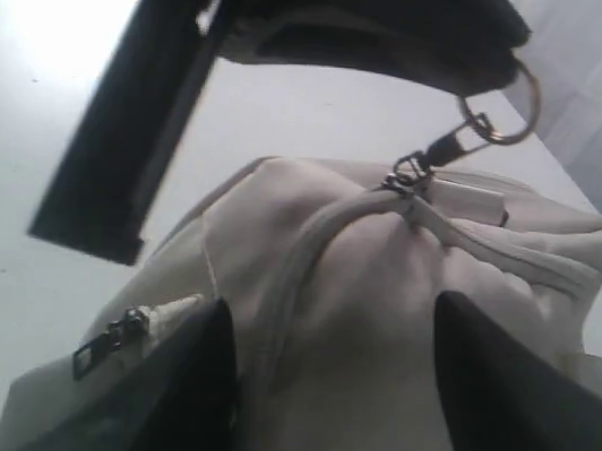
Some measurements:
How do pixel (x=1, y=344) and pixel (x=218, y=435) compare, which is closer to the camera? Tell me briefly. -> Pixel (x=218, y=435), by the look of it.
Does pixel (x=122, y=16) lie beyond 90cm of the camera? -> no
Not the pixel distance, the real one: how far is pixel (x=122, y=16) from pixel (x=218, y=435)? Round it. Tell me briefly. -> approx 65cm
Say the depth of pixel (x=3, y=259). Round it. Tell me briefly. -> Close to 40cm.
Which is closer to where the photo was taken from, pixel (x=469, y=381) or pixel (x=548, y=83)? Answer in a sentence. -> Pixel (x=469, y=381) is closer.
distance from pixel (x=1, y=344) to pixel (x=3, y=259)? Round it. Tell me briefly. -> Roughly 7cm in a straight line.
